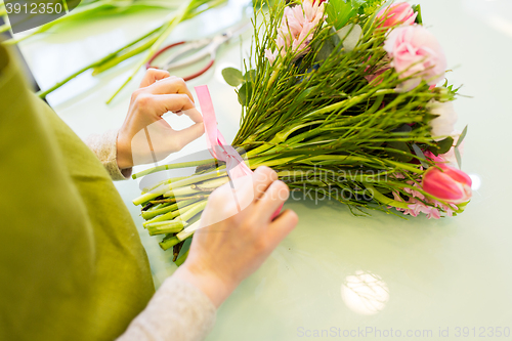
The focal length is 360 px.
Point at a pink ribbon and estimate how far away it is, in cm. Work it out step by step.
Location: (220, 141)
Edges: (195, 88), (272, 218)
Apparent size = √((272 − 195)² + (218 − 88)²) = 151 px
Physical size ≈ 13.0 cm
Depth = focal length × physical size ÷ apparent size = 360 × 13.0 ÷ 151 = 31.0 cm
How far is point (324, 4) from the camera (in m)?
0.273
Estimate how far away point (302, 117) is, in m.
0.287
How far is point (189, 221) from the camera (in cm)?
30.8
